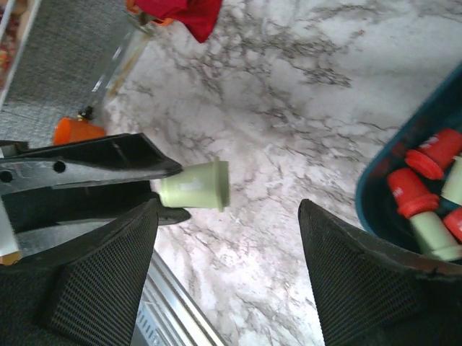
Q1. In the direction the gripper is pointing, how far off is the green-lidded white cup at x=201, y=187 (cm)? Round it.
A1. Around 2cm forward.

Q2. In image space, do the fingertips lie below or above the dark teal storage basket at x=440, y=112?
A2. The fingertips appear below the dark teal storage basket at x=440, y=112 in the image.

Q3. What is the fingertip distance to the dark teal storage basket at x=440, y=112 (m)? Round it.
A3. I'd put it at 0.24m.

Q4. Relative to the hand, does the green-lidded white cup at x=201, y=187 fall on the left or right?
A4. Looks like left.

